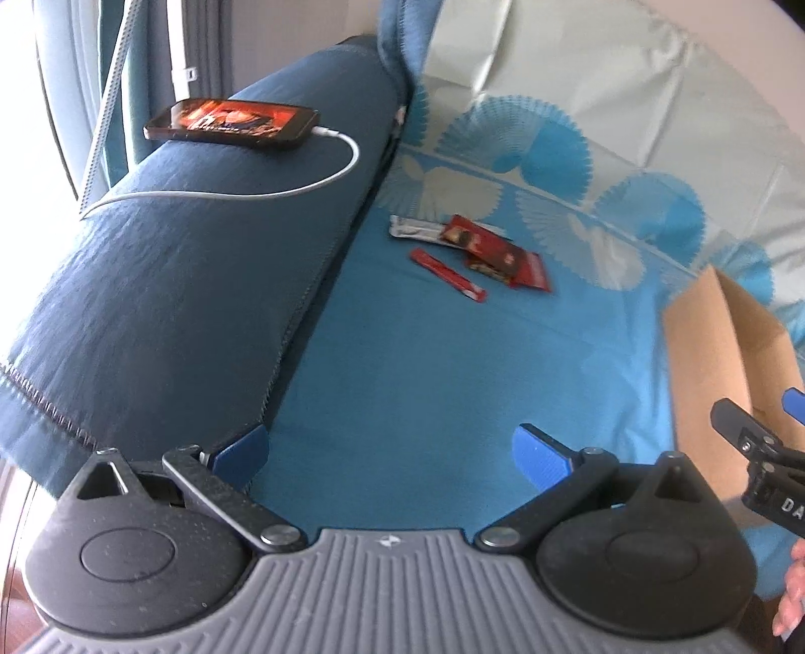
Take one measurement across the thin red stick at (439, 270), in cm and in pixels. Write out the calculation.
Actual size ≈ 11.1 cm
Edge pixels: (411, 251), (484, 299)
Size in the image = √((484 − 411)² + (299 − 251)²) = 87 px
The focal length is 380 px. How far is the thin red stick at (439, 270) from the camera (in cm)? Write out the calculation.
Depth = focal length × actual size / size in the image = 380 × 11.1 / 87 = 48.5 cm
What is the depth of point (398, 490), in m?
0.316
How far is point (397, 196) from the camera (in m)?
0.540
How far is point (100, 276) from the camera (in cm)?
17.9
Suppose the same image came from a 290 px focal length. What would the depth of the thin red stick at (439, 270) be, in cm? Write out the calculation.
Depth = focal length × actual size / size in the image = 290 × 11.1 / 87 = 37.0 cm
